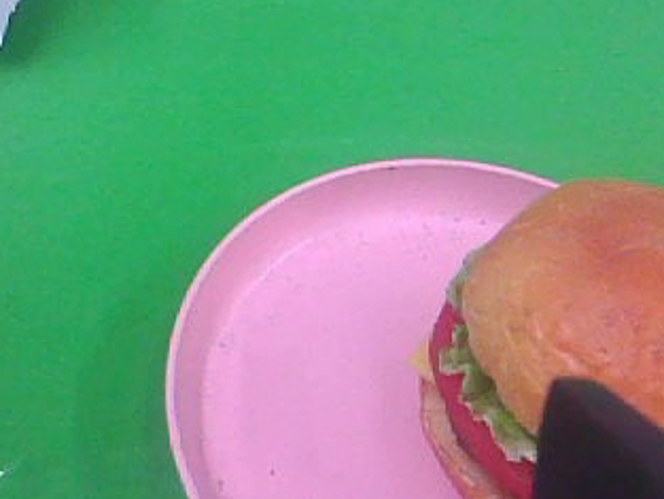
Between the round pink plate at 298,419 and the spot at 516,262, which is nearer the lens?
Closer: the spot at 516,262
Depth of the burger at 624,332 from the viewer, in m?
Its depth is about 0.326 m.
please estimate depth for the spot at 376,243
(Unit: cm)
45.1 cm, roughly.
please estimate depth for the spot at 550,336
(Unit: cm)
Depth: 32.6 cm.
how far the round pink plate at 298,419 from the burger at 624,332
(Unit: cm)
~13.0 cm
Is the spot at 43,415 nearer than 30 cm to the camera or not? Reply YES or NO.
NO.
